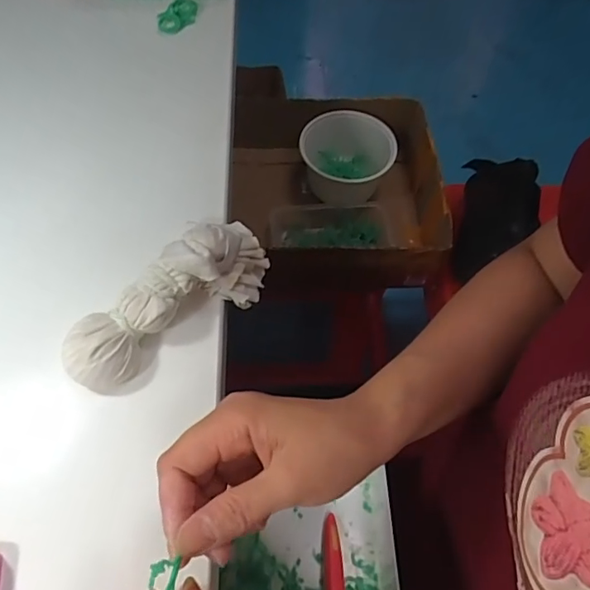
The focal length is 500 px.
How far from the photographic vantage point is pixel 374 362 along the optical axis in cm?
104.0

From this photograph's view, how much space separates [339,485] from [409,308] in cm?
81.2

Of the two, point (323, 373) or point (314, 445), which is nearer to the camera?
point (314, 445)

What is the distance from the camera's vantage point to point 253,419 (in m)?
0.242

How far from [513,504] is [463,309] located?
0.121 meters

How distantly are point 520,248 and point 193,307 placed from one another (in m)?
0.245

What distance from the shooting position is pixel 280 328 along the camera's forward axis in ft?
3.264

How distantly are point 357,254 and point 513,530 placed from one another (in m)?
0.401

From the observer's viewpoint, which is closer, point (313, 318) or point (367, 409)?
point (367, 409)

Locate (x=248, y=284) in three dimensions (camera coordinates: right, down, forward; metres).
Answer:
(-0.036, -0.008, 0.391)

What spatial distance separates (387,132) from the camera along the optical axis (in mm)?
742

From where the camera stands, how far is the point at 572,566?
0.711 ft

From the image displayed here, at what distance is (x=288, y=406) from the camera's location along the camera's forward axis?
252 millimetres

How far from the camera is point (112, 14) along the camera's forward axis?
0.577 meters

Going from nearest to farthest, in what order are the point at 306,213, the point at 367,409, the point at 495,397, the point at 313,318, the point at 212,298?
the point at 367,409 < the point at 495,397 < the point at 212,298 < the point at 306,213 < the point at 313,318

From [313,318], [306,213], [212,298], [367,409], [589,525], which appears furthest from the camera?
[313,318]

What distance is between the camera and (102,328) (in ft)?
1.109

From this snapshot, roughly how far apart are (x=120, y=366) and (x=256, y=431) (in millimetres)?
137

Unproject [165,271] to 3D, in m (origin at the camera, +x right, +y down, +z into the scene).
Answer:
(-0.089, -0.017, 0.346)

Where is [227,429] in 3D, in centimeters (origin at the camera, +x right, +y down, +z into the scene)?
(-3.2, 6.4, 23.9)

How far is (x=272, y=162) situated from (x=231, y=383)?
410mm

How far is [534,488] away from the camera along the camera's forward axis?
244 mm

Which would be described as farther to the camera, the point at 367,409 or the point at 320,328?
the point at 320,328
